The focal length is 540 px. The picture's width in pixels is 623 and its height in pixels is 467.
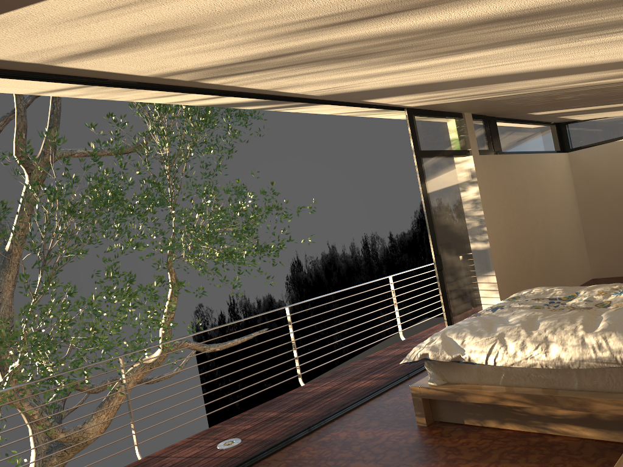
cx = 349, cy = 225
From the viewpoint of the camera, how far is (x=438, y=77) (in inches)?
149

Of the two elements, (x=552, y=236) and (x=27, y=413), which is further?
(x=27, y=413)

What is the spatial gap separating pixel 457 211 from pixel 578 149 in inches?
142

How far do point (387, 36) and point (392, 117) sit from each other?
3.77m

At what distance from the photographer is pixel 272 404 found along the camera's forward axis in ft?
15.5

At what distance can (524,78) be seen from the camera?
4.07 meters

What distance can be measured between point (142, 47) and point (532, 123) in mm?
6352

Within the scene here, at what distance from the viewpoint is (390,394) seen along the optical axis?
4377mm

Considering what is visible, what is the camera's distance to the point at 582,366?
290 centimetres

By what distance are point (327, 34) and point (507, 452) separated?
240 centimetres

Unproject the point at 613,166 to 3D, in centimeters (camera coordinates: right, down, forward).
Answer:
(388, -86, 789)

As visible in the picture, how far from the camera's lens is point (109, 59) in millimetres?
2677

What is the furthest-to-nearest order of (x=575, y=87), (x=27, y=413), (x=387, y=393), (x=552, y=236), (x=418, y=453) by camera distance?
(x=27, y=413) > (x=552, y=236) > (x=575, y=87) > (x=387, y=393) > (x=418, y=453)

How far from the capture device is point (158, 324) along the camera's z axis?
761cm

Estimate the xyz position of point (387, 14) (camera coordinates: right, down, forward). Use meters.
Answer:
(0.16, -0.88, 2.25)

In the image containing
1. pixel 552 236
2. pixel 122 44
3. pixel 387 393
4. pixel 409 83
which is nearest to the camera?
pixel 122 44

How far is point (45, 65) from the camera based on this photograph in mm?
2713

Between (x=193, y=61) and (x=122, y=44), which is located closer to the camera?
(x=122, y=44)

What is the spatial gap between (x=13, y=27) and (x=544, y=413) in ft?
10.5

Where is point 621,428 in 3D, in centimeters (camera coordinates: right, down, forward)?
(142, 107, 281)

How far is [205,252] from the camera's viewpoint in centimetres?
743

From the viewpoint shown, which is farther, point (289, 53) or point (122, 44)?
point (289, 53)

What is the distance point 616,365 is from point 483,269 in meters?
3.21
